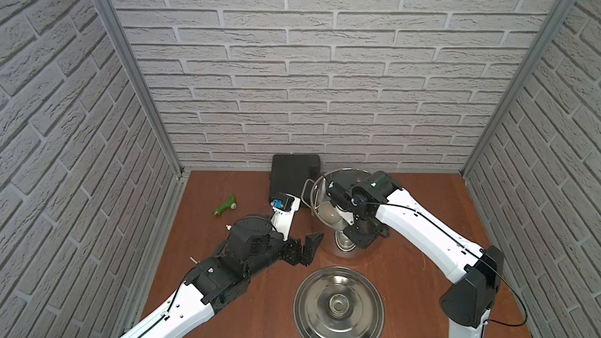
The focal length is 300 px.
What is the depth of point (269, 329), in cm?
84.4
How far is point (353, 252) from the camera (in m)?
0.97
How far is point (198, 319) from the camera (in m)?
0.48
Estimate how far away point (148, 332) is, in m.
0.44
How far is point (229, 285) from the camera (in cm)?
49.8
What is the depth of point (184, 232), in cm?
104.2
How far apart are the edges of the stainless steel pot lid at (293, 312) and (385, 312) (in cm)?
26.5
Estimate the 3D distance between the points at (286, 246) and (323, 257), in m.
0.39
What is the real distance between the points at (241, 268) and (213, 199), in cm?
66.9
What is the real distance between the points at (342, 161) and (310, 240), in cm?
67.9
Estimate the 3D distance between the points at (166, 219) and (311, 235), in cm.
71.9
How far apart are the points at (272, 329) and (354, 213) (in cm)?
44.0
